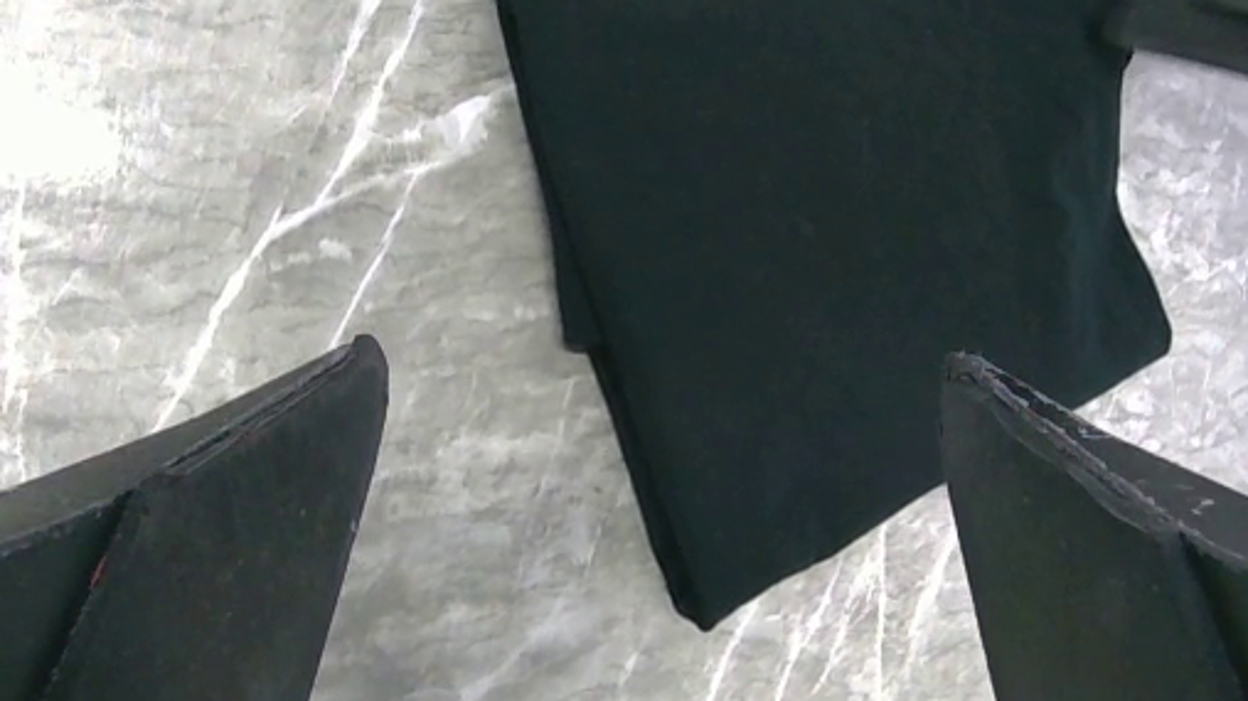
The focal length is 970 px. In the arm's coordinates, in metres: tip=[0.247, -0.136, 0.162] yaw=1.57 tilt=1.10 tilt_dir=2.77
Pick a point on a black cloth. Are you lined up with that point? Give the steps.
Black cloth: pixel (818, 77)
Going straight down, the gripper lands at: (370, 358)
Error right in the picture ≈ 0.149 m
Error up in the picture ≈ 0.103 m
Picture right, in the arm's axes = (cos(yaw), sin(yaw)) = (cos(1.57), sin(1.57)) = (0.001, 1.000)
Picture up, in the arm's axes = (-sin(yaw), cos(yaw)) = (-1.000, 0.001)
Move = error right × picture right + error up × picture up = 0.149 × (0.001, 1.000) + 0.103 × (-1.000, 0.001) = (-0.103, 0.149) m
New position = tip + move = (0.247, -0.136) + (-0.103, 0.149) = (0.144, 0.013) m
Distance to move = √((-0.103)² + 0.149²) = 0.181 m
Lined up (within 0.02 m)? 0.181 ≥ 0.02, so no
